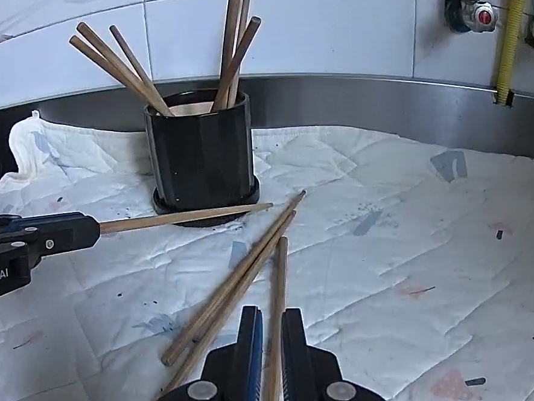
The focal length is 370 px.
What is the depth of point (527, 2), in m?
0.317
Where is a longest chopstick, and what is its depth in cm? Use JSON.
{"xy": [190, 334], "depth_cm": 23.7}
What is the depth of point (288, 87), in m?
0.412
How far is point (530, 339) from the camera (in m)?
0.208
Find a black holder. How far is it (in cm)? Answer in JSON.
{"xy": [200, 154], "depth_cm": 32.2}
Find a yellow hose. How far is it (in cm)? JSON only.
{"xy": [511, 37], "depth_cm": 34.2}
